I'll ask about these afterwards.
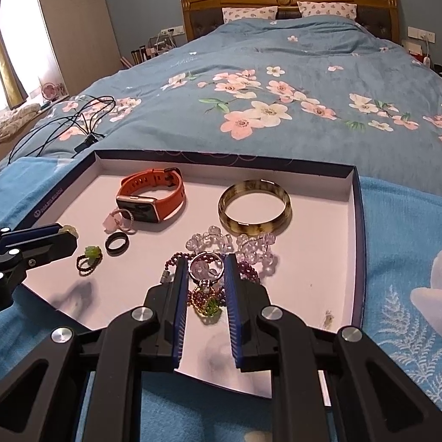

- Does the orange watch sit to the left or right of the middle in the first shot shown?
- Left
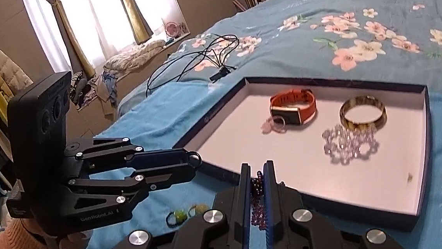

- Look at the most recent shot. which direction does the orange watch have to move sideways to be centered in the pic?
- Left
